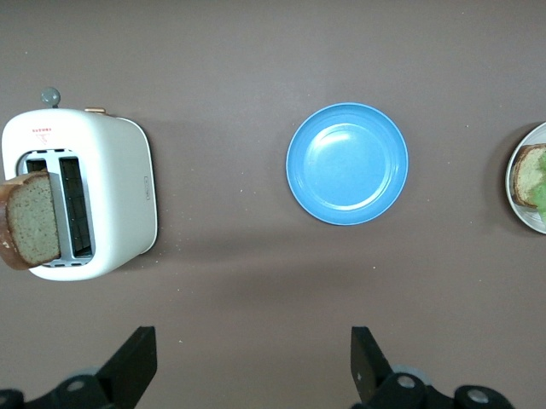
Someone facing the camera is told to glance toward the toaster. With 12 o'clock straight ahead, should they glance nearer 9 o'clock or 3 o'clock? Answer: 3 o'clock
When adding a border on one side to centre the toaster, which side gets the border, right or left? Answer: Left
